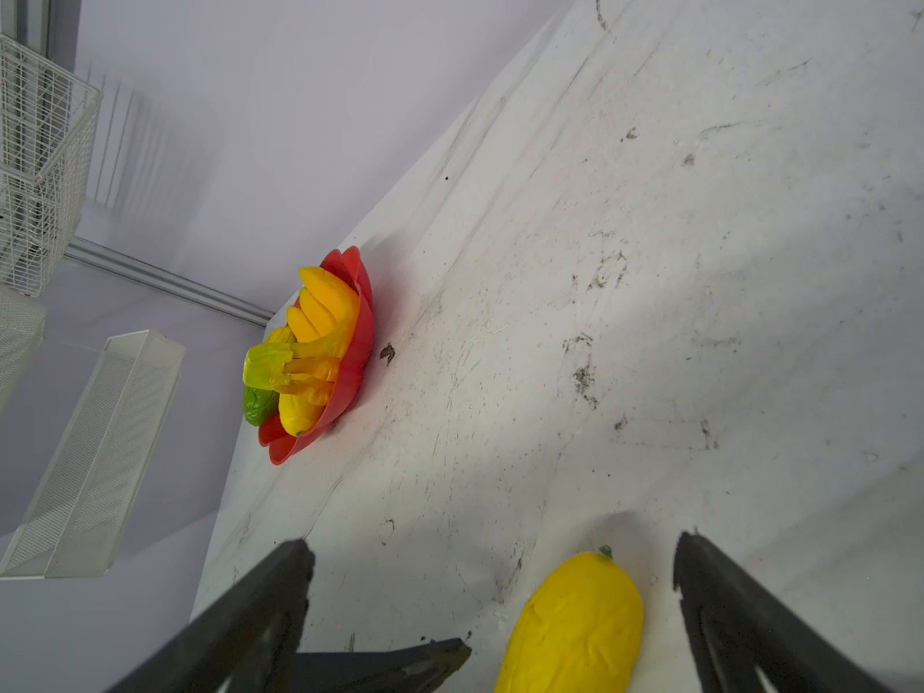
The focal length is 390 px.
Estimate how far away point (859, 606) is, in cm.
13.3
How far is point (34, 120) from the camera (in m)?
0.485
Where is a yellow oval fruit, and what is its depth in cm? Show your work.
Position in the image: (573, 645)
Edge pixels: (521, 616), (638, 649)
Span in pixels = √((638 - 521)² + (649 - 616)²) = 122 px
Actual span ≈ 4.8 cm
Depth = focal length × actual span / span in pixels = 390 × 4.8 / 122 = 15.3 cm
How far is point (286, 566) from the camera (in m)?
0.087
